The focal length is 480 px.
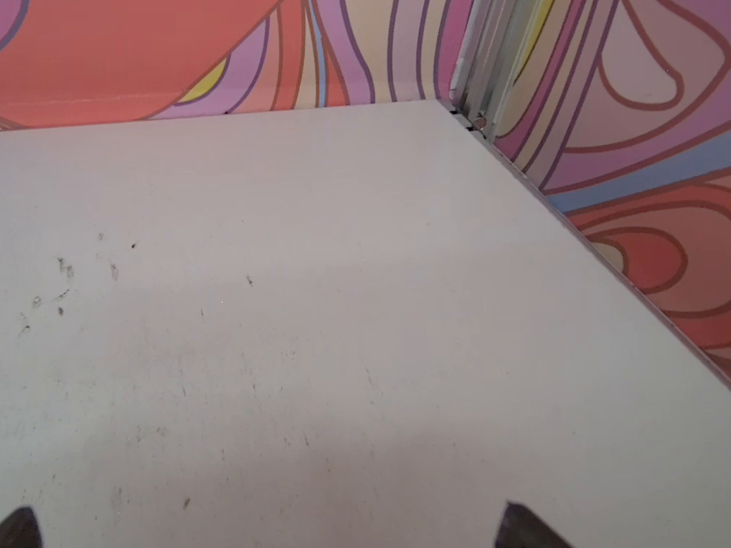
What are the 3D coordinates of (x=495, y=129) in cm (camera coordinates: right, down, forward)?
(11.6, -12.9, 48.8)

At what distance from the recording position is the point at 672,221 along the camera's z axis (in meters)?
0.351

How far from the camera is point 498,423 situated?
22.5 cm

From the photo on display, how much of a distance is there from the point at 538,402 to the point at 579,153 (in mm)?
236

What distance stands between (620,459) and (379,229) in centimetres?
15.6

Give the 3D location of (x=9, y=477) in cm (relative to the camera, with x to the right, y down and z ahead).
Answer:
(-13.5, 7.3, 16.1)

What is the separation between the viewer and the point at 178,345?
0.714 feet

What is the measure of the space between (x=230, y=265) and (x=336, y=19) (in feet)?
0.793

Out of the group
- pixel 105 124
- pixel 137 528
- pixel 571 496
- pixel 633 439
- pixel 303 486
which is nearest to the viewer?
pixel 137 528

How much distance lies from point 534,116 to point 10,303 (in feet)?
1.375

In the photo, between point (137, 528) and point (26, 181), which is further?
point (26, 181)

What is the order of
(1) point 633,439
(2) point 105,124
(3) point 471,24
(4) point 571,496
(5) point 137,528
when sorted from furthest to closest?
(3) point 471,24 → (2) point 105,124 → (1) point 633,439 → (4) point 571,496 → (5) point 137,528

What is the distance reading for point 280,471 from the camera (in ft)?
0.616

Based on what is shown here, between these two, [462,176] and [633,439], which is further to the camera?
[462,176]

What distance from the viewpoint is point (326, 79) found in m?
0.426

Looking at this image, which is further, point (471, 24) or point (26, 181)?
point (471, 24)

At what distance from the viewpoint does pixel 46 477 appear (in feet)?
0.540

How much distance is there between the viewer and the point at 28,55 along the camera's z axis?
322mm

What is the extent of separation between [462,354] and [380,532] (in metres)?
0.093

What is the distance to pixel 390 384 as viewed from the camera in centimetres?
22.7

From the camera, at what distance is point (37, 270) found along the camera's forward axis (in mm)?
232

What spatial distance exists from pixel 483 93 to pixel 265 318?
12.49 inches

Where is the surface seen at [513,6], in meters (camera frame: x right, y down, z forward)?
(0.115, -0.206, 0.422)
